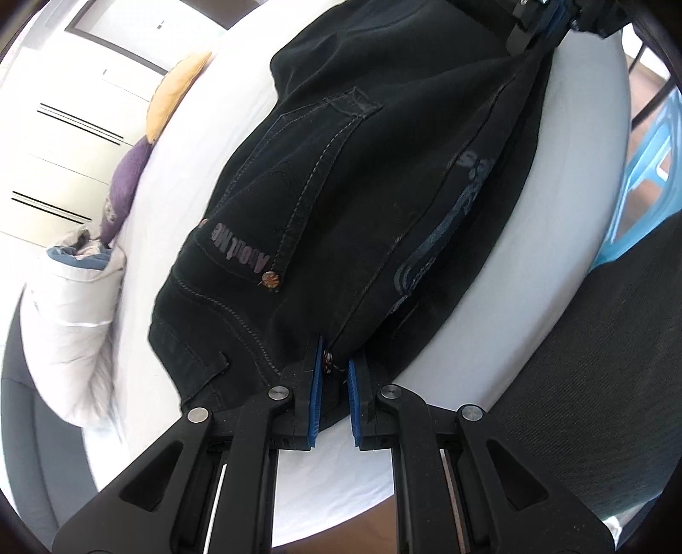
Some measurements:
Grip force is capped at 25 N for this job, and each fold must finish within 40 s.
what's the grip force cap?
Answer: 25 N
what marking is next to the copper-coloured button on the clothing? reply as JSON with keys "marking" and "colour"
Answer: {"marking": "block lettering", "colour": "greyish"}
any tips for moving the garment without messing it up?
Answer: Pinch it firmly by the fabric edge and lift slowly so it doesn't bunch up or snag.
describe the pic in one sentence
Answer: A gripper with blue-edged fingers is at a dark garment spread on a white surface, with cushions and a bundle of bedding behind and a light blue plastic stool off to the right.
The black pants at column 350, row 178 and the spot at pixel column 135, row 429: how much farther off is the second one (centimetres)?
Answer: The gap is 23.6 cm.
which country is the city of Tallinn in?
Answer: Tallinn is in Estonia.
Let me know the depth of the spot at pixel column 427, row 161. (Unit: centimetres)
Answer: I'd say 11.3 cm.
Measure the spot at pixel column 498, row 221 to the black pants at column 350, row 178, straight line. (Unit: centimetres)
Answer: approx 8.1 cm
